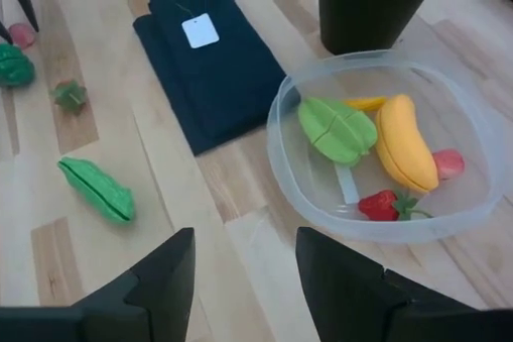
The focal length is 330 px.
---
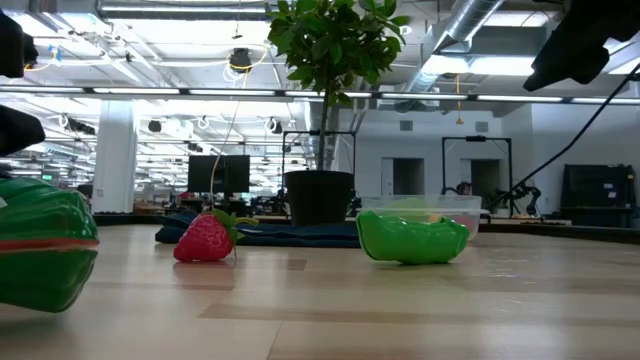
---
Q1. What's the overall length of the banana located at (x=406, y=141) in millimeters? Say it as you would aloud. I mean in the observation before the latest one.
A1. Eighty-three millimetres.

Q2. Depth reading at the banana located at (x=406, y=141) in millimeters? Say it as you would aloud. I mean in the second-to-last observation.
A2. Two hundred seventy-five millimetres.

